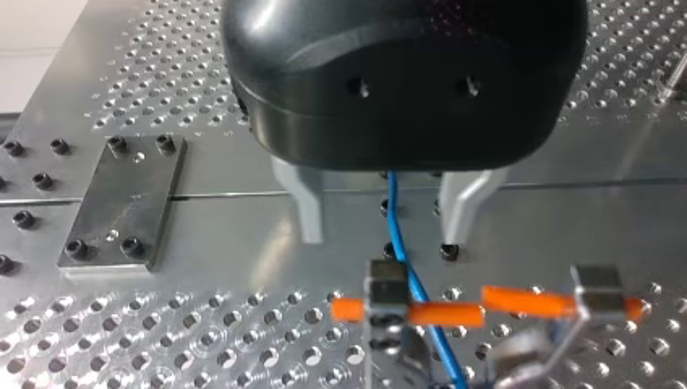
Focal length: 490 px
Operator: How far away does the spot at pixel column 5, row 323 sit from the point where this was shot? Answer in a sentence.
Robot: The distance between the lens and the spot at pixel column 5, row 323 is 24.8cm.
Operator: Depth-wise, the clip near column 386, row 294 or the spot at pixel column 7, row 132: which comes first? Answer in a sentence.
Robot: Comparing the clip near column 386, row 294 with the spot at pixel column 7, row 132, the nearer to the camera is the clip near column 386, row 294.
Operator: Which would the camera see as farther away: the spot at pixel column 70, row 281 or the spot at pixel column 117, row 33? Answer in a sentence.
Robot: Comparing the spot at pixel column 70, row 281 with the spot at pixel column 117, row 33, the object at greater depth is the spot at pixel column 117, row 33.
